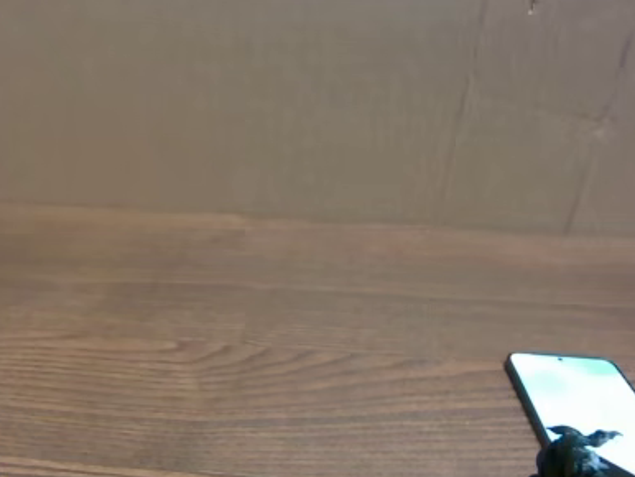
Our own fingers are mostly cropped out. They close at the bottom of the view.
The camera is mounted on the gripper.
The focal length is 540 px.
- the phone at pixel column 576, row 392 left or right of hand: right
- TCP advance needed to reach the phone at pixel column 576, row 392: 0.214 m
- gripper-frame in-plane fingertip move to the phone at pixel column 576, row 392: 0.218 m to the right; 0.145 m down
